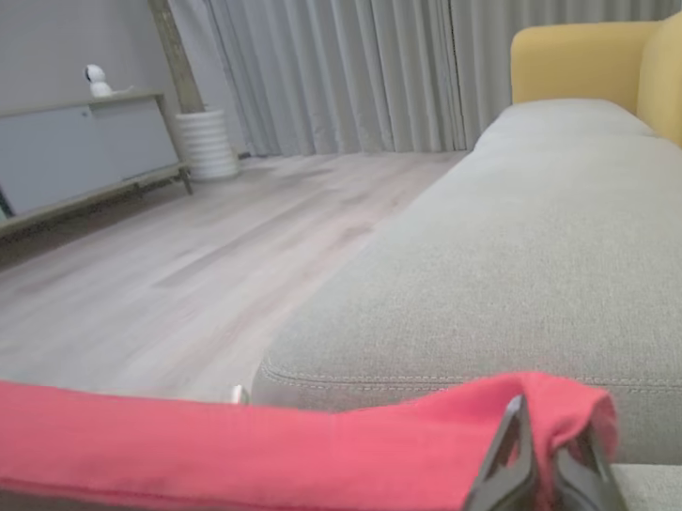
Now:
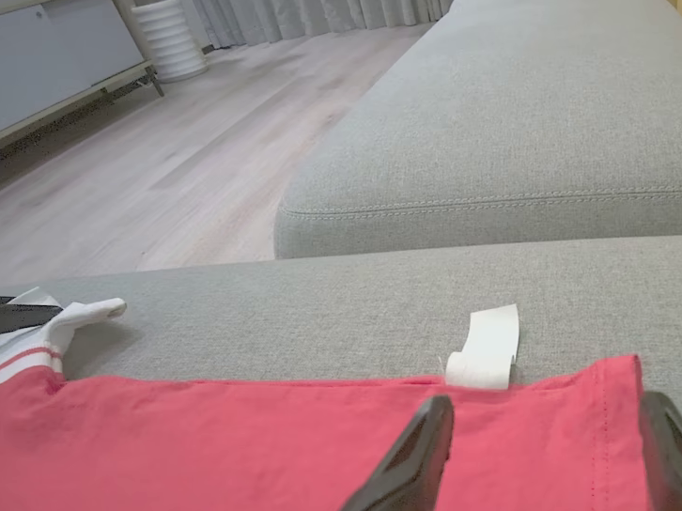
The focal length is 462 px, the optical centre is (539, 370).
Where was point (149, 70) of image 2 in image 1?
[183, 171]
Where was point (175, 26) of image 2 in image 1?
[215, 134]
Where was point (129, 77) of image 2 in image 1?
[162, 175]
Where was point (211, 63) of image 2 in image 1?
[244, 169]
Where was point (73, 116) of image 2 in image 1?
[99, 205]
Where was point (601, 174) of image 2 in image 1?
[653, 361]
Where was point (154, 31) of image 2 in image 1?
[194, 136]
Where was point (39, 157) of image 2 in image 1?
[54, 241]
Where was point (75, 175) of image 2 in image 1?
[84, 263]
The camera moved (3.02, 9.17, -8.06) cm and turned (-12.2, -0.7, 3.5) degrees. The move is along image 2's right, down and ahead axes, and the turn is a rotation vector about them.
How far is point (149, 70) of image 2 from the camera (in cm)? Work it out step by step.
Match in image 1: (183, 171)
Lens distortion: too large to triangulate
Depth ≈ 219.5 cm
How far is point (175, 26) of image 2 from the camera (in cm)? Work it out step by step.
Match in image 1: (215, 134)
Lens distortion: too large to triangulate
Depth ≈ 232.6 cm
